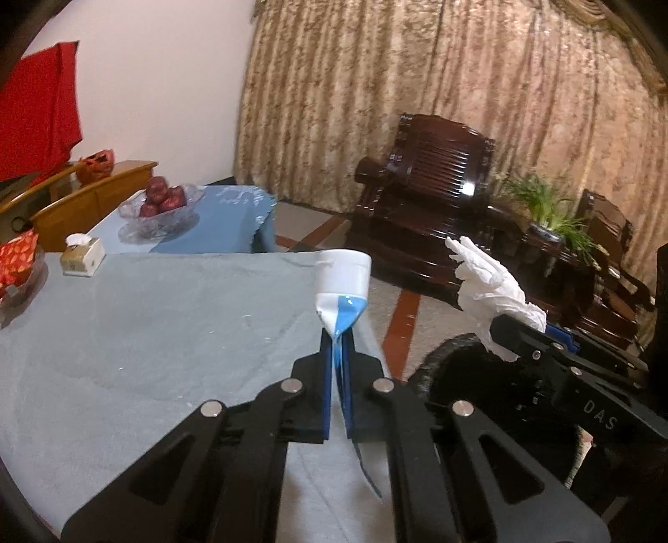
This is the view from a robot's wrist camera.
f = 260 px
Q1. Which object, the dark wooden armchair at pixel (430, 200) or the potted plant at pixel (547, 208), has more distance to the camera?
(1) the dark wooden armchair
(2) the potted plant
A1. 1

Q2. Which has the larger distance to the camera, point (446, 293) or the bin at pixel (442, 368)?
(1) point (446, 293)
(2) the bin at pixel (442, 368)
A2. 1

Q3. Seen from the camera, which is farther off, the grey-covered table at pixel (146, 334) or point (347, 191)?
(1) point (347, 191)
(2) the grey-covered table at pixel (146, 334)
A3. 1

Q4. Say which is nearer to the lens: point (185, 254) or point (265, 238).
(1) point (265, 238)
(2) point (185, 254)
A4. 2

